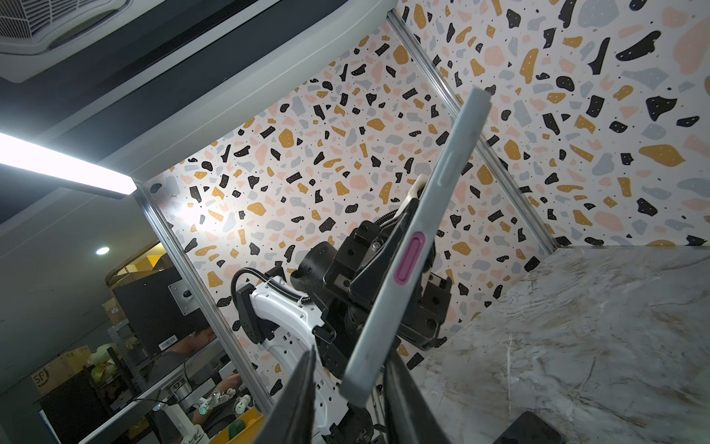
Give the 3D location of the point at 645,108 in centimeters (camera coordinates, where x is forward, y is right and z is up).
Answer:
(47.8, 56.7, 19.8)

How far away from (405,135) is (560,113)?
0.425 m

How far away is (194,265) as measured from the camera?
0.796 metres

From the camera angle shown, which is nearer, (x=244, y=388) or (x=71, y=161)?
(x=71, y=161)

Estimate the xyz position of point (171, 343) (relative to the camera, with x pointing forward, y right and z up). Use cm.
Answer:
(78.1, -56.0, -36.5)

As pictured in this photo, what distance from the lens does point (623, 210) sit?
0.603 meters

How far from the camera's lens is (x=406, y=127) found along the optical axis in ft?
2.929

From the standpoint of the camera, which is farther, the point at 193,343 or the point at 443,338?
the point at 193,343

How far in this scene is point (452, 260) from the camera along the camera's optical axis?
0.843m

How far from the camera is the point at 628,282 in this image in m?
0.519

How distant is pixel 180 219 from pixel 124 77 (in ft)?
5.002

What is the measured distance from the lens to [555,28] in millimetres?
533

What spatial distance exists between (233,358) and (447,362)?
615 mm

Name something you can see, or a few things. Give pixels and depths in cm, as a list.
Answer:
- pale grey phone case (442,184): 10.4 cm

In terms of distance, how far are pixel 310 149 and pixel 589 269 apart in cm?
85.7

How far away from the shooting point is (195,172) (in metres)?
0.847

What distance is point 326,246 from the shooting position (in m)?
0.313

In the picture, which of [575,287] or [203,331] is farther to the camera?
[203,331]
